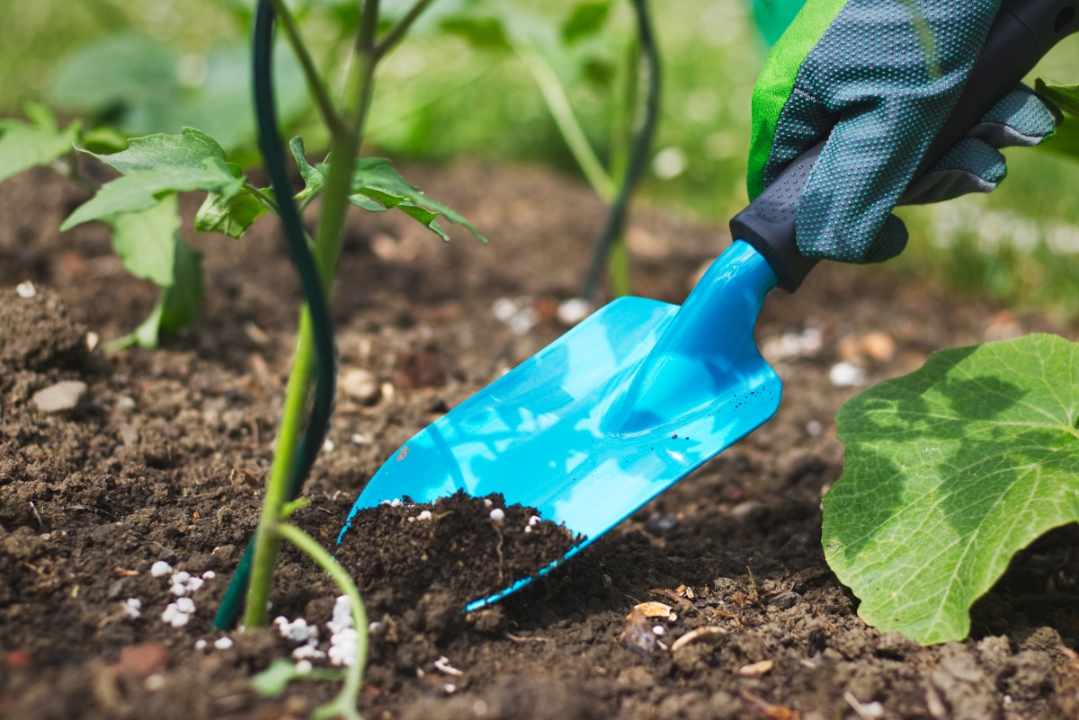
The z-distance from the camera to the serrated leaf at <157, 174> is 36.0 centimetres.
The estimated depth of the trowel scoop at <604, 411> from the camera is 47.0 centimetres.
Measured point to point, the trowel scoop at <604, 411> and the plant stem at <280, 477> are 14.5 centimetres apart.
